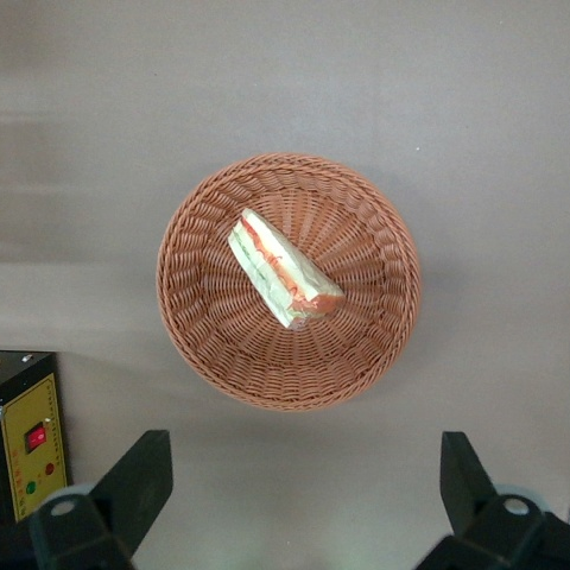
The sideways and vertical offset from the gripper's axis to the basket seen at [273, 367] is 2.9 in to the left and 4.3 in down.
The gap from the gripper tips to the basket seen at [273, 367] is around 16.4 in.
